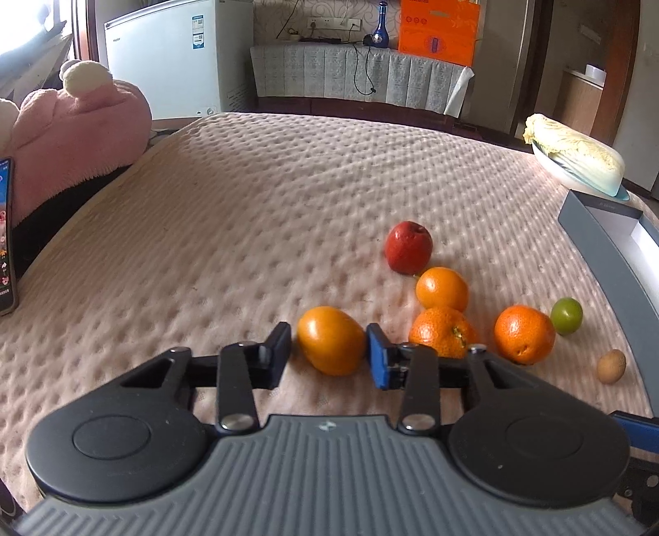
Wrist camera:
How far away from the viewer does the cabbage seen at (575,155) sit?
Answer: Roughly 34.3 centimeters
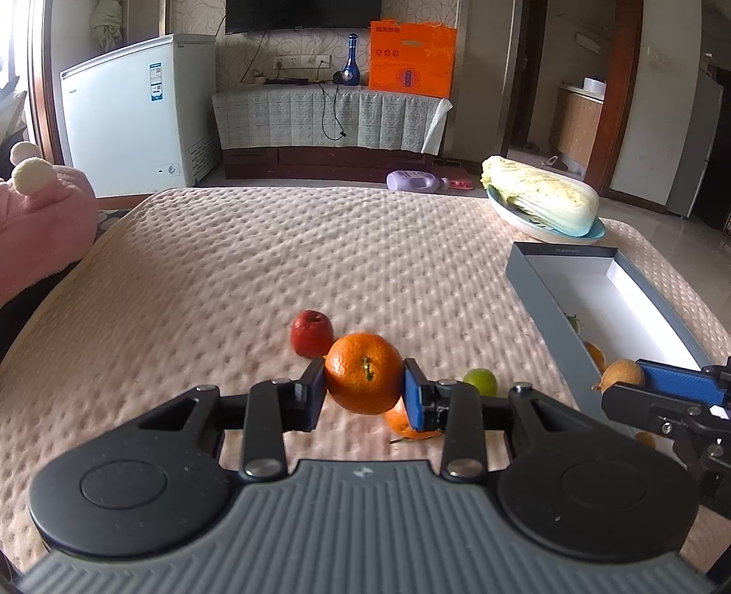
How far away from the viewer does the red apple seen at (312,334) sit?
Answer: Roughly 24.5 centimeters
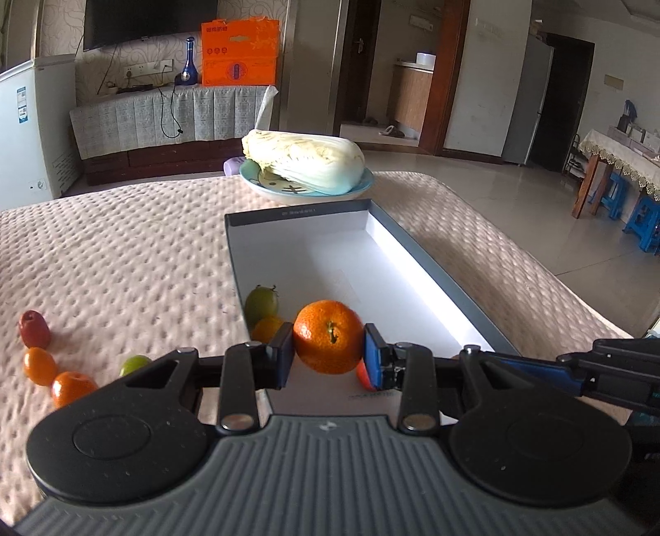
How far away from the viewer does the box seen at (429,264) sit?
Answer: Roughly 27.7 centimeters
